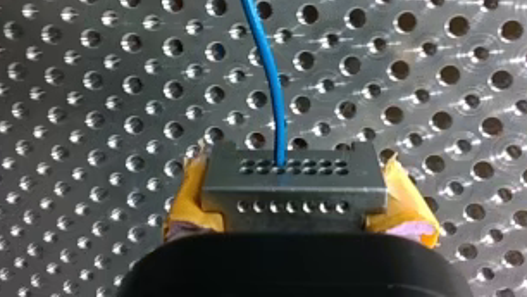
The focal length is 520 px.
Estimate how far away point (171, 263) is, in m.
0.079
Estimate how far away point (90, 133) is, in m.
0.256
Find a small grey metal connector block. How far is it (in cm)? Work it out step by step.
Location: (316, 195)
Edges: (204, 186), (384, 186)
Apparent span = 384 − 204 = 180 px
Physical span ≈ 4.1 cm
Distance = focal length × physical span ÷ apparent span = 520 × 4.1 ÷ 180 = 11.8 cm
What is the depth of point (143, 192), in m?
0.260
